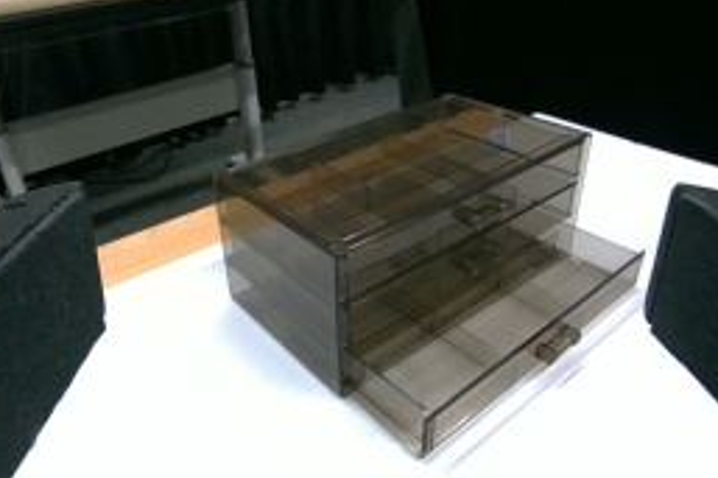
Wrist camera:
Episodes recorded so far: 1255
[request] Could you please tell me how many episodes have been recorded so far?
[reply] 1255 episodes
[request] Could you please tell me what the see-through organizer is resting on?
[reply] It is resting on a white surface.
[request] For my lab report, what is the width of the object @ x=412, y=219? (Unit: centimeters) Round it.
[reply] 24 cm
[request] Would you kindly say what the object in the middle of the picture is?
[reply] It is a smoky, transparent plastic organizer with drawers.
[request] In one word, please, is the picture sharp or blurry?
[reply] Blurry
